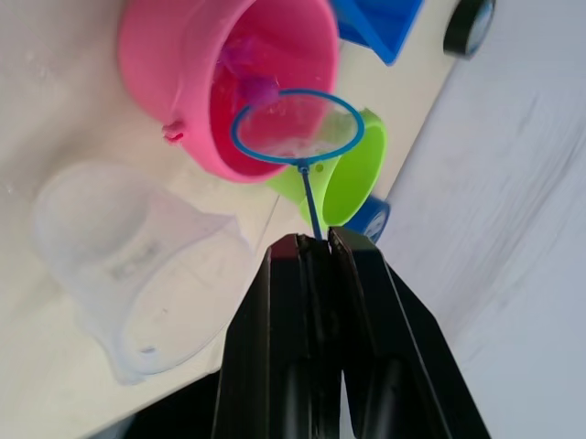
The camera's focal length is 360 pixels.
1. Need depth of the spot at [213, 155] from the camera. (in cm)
roughly 17.8 centimeters
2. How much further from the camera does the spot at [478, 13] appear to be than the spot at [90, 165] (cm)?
roughly 29.9 centimeters
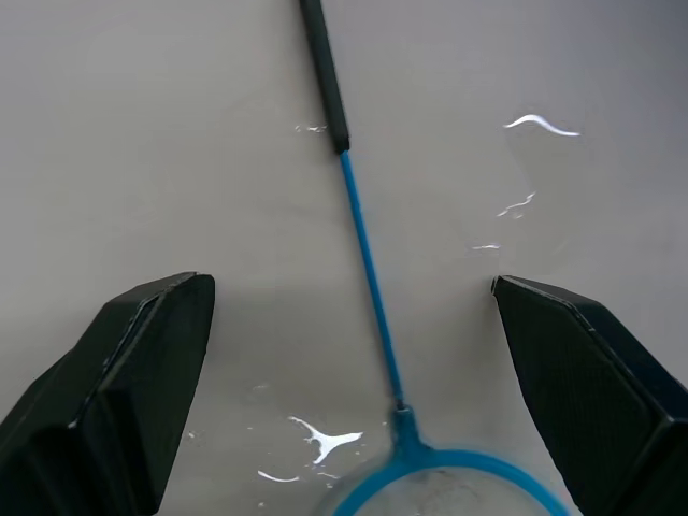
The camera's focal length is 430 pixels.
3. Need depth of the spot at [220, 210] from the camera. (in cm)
roughly 9.9 centimeters
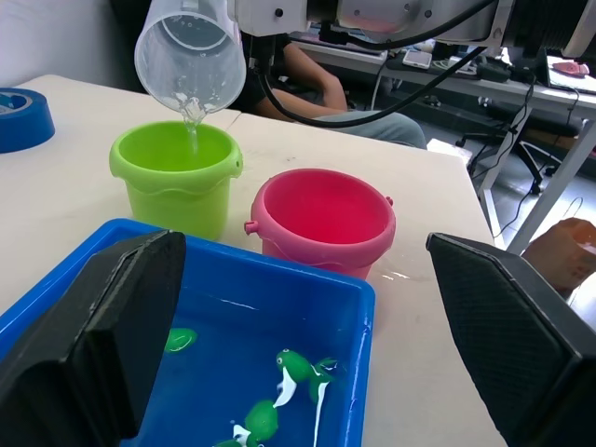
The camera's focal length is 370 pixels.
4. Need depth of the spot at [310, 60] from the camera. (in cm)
roughly 98.9 centimeters
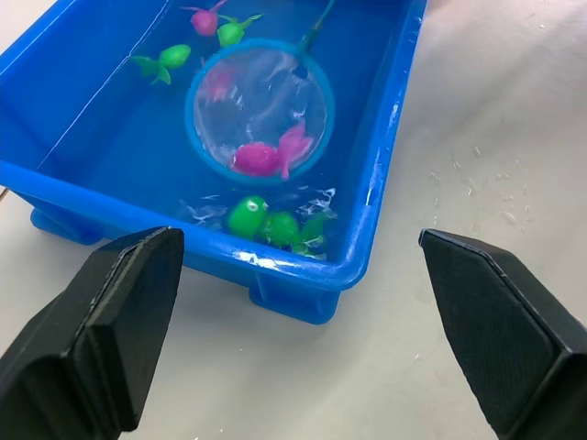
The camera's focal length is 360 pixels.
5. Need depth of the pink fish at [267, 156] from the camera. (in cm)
roughly 18.8 centimeters
